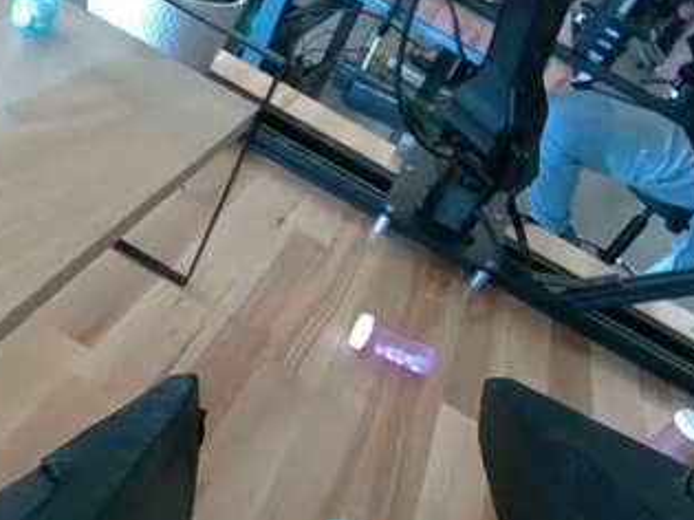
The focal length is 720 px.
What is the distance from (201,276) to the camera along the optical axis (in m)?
0.525

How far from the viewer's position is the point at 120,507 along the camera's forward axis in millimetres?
65

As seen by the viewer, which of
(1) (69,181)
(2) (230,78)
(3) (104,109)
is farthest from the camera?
(2) (230,78)

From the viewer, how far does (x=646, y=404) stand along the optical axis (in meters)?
0.669

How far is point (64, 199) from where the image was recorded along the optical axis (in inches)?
11.18

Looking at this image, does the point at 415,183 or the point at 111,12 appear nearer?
the point at 111,12

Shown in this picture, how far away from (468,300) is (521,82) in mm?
197

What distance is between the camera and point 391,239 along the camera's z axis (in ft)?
2.279

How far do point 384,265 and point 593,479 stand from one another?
57.4 centimetres

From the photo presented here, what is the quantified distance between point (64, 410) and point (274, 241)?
260 mm

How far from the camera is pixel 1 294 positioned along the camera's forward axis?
9.11 inches

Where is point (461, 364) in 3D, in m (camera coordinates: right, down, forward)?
(0.092, 0.085, 0.587)

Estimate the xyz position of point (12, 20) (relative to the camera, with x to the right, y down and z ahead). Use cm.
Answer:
(-18.1, -12.9, 37.6)

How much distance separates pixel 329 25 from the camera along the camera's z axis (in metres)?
2.673

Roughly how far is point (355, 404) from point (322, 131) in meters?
0.392

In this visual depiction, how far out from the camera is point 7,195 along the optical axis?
27.0 centimetres

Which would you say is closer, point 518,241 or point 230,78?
point 518,241

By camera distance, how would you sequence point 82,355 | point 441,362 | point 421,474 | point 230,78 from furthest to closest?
point 230,78 → point 441,362 → point 421,474 → point 82,355

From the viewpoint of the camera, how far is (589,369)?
0.672m

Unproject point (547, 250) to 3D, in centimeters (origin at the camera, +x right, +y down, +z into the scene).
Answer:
(21.1, -1.0, 77.8)

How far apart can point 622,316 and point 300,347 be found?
0.378 m

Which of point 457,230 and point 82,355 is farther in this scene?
point 457,230

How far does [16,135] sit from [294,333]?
0.878 feet
